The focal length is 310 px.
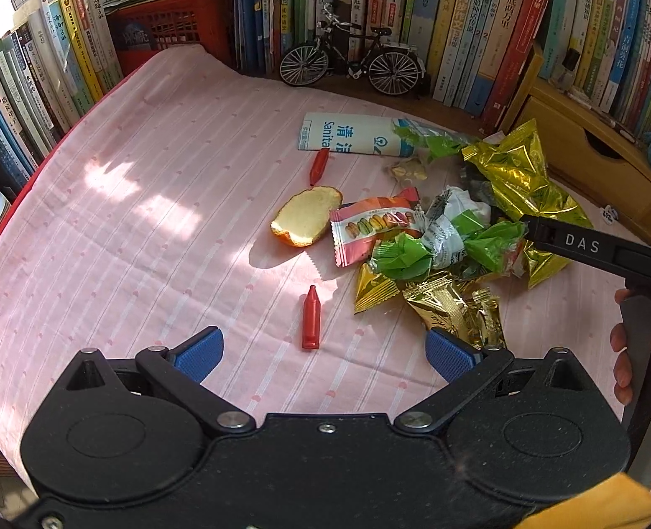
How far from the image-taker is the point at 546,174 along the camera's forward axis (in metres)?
0.258

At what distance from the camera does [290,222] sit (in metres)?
0.246

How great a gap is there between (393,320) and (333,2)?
355mm

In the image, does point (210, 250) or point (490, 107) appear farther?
point (490, 107)

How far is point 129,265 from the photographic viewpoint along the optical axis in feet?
0.792

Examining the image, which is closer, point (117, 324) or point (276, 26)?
point (117, 324)

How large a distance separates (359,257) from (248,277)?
0.087 m

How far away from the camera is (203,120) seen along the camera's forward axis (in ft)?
1.047

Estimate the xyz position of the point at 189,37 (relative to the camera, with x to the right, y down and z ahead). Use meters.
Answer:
(-0.192, -0.314, 0.320)

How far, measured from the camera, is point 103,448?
4.2cm

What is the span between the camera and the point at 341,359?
215mm

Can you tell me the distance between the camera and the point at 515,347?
0.218 metres

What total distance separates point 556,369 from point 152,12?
21.47 inches

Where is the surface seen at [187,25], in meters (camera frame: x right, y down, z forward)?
(-0.190, -0.322, 0.300)

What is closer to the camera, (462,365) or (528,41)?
(462,365)

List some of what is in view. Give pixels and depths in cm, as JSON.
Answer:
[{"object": "macaron wrapper", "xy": [375, 228], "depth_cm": 22.9}, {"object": "pink striped cloth", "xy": [162, 208], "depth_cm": 26.6}, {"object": "fruit peel", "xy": [306, 216], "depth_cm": 24.9}, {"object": "model bicycle", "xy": [350, 65], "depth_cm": 32.6}, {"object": "white-and-blue sanitary pack", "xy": [350, 136], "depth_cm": 29.6}]

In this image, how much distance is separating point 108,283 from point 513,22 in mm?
482

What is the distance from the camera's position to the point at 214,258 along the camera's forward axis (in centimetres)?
24.6
